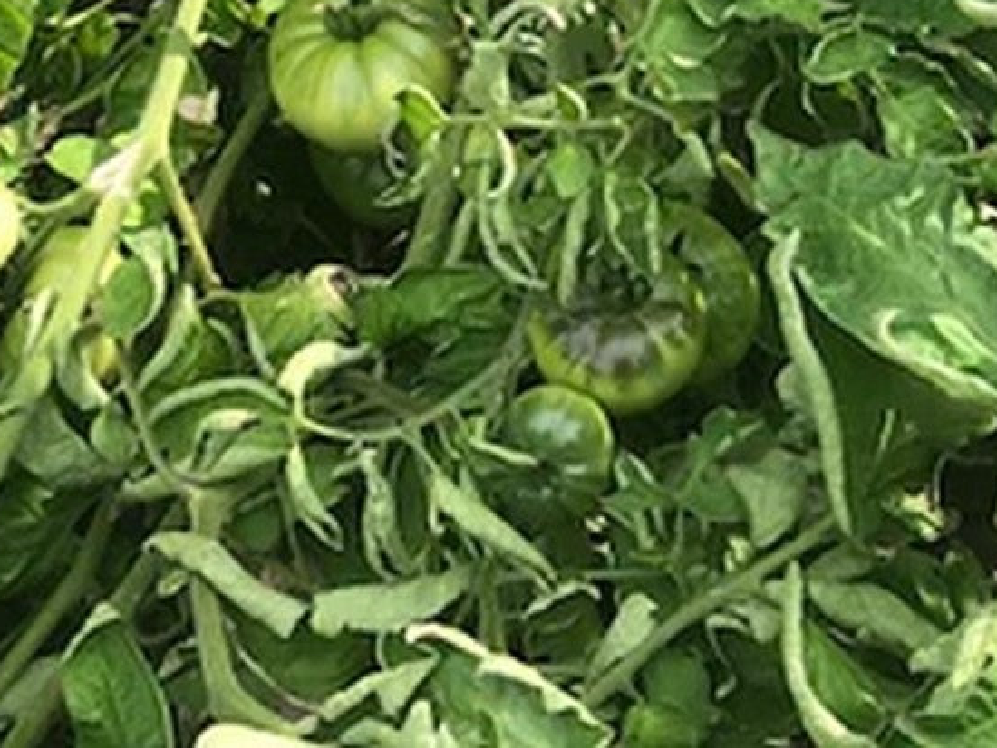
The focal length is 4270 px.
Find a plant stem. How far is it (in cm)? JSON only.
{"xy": [704, 609], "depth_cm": 146.1}
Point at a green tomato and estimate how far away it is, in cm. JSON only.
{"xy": [356, 53], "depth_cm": 169.3}
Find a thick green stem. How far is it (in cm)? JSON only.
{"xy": [127, 165], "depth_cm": 165.9}
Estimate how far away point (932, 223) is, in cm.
141.1
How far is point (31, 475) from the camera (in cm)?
163.6
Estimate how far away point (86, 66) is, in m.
1.801
